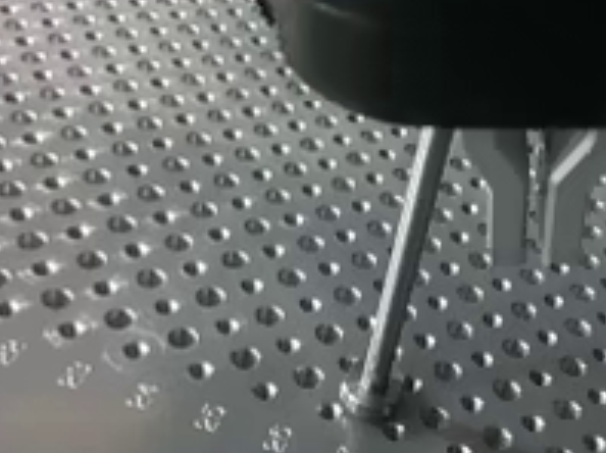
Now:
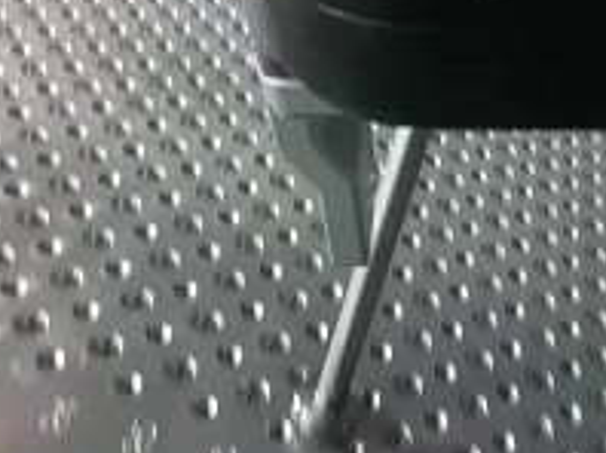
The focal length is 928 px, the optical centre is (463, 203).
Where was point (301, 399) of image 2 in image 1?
[348, 384]
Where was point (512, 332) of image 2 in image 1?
[549, 322]
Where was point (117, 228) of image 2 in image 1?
[195, 231]
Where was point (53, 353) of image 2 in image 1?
[137, 345]
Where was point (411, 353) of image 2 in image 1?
[451, 342]
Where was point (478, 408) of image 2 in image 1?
[511, 392]
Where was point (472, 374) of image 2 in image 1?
[508, 361]
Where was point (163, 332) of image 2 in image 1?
[231, 324]
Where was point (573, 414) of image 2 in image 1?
[601, 397]
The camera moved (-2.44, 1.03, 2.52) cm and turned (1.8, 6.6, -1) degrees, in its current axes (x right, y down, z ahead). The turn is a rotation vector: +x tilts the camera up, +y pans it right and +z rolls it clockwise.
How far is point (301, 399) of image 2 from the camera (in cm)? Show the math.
In image 1: (348, 384)
Lens distortion: small
With the camera's turn undone = (348, 384) rotated by (-1.8, -6.6, 1) degrees = (233, 416)
Disparity in x = 233 − 301 = -68 px
Pixels from centre = 233 − 463 = -230 px
Depth = (focal length × move right − pixels from centre × move ahead) / disparity = (928 × (-2.44) − (-230) × 2.52) / (-68) = (-2264.32 − (-579.6)) / (-68) = -1684.72 / (-68) = 24.8 cm
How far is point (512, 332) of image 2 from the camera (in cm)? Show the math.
In image 1: (549, 322)
Lens distortion: small
With the camera's turn undone = (549, 322) rotated by (-1.8, -6.6, 1) degrees = (440, 352)
Disparity in x = 440 − 512 = -72 px
Pixels from centre = 440 − 463 = -23 px
Depth = (focal length × move right − pixels from centre × move ahead) / disparity = (928 × (-2.44) − (-23) × 2.52) / (-72) = (-2264.32 − (-57.96)) / (-72) = -2206.36 / (-72) = 30.6 cm
